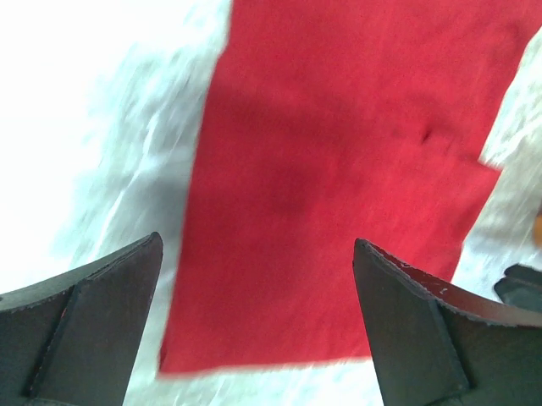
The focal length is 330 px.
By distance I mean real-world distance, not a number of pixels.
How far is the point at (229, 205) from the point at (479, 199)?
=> 0.256 m
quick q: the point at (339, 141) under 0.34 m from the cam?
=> yes
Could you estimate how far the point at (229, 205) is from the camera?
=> 0.211 m
